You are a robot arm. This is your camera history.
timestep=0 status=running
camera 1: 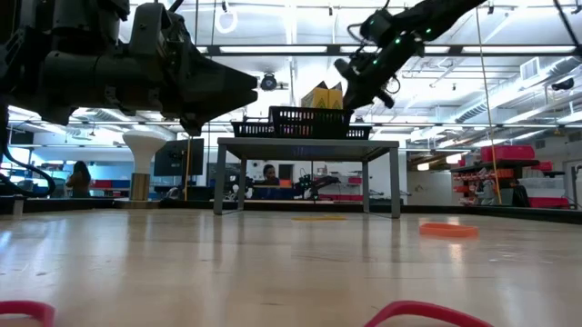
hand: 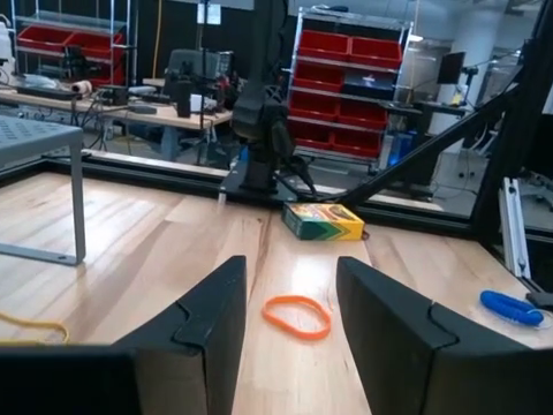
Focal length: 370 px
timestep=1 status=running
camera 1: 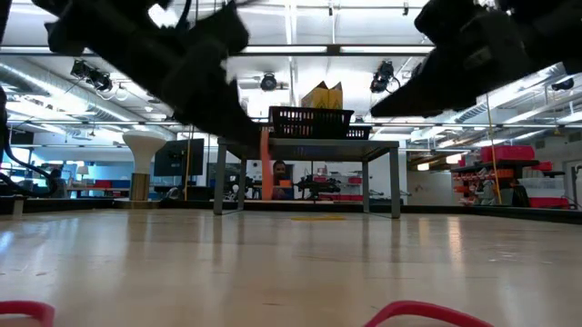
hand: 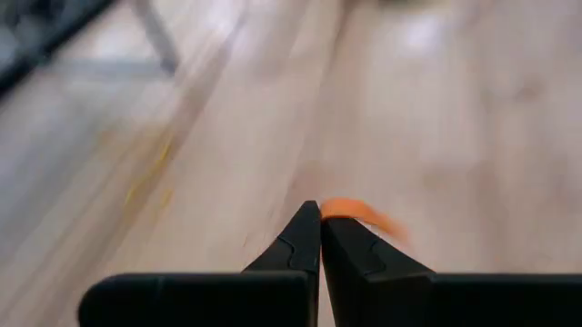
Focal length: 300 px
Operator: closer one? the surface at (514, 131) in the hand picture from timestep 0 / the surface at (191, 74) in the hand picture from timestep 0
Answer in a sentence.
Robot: Of the two, the surface at (514, 131) in the hand picture from timestep 0 and the surface at (191, 74) in the hand picture from timestep 0, the one nearest the camera is the surface at (514, 131) in the hand picture from timestep 0.
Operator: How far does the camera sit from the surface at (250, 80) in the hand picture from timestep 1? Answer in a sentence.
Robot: The surface at (250, 80) in the hand picture from timestep 1 appears at a camera distance of 31 centimetres.
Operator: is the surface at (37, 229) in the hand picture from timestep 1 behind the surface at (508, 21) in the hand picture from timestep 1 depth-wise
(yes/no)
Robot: no
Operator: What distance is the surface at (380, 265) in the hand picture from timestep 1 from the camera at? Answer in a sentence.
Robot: The depth of the surface at (380, 265) in the hand picture from timestep 1 is 6 centimetres.
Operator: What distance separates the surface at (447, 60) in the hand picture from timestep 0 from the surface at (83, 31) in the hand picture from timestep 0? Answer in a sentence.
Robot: The distance separating the surface at (447, 60) in the hand picture from timestep 0 and the surface at (83, 31) in the hand picture from timestep 0 is roughly 391 centimetres.
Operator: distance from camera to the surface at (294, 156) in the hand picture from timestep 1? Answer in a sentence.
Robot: Seen from the camera, the surface at (294, 156) in the hand picture from timestep 1 lies at a depth of 24 centimetres.
